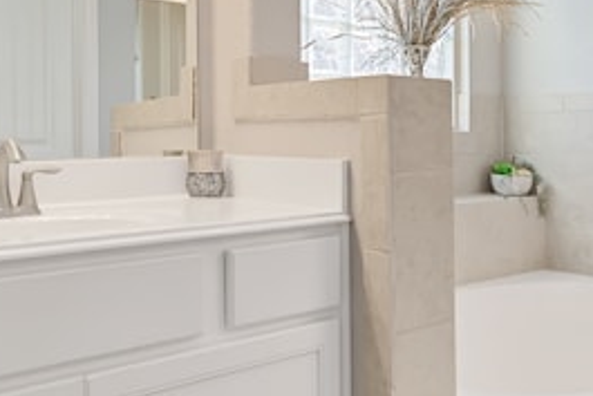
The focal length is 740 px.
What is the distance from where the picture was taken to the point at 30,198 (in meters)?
1.56

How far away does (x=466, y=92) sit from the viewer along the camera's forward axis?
2.80 m

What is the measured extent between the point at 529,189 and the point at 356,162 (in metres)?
1.55

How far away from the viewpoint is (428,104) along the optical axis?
54.9 inches

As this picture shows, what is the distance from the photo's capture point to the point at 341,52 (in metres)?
2.54

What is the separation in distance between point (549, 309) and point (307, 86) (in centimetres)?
138

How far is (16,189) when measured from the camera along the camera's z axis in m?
1.59

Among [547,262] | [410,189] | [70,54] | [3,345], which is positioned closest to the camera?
[3,345]

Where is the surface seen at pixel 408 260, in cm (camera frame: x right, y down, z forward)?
(21, 12, 140)

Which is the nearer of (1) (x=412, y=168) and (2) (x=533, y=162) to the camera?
(1) (x=412, y=168)

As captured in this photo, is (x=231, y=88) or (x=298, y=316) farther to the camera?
(x=231, y=88)

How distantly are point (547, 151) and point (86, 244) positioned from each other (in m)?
2.11

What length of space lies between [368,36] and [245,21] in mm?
844

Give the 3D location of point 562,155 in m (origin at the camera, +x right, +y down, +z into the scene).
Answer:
(1.00, -0.16, 2.73)

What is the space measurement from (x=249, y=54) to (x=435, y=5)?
640 mm

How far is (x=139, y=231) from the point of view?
3.90 ft

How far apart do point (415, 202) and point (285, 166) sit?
1.08 feet

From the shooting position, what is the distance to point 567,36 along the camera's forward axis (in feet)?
8.88

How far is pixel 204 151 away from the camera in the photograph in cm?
180

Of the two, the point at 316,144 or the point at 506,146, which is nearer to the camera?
the point at 316,144

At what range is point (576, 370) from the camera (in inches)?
93.8

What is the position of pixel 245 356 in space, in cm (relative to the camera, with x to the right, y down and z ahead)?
(-9, 28, 131)

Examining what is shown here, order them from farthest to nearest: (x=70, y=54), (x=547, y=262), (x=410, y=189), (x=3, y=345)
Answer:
(x=547, y=262), (x=70, y=54), (x=410, y=189), (x=3, y=345)
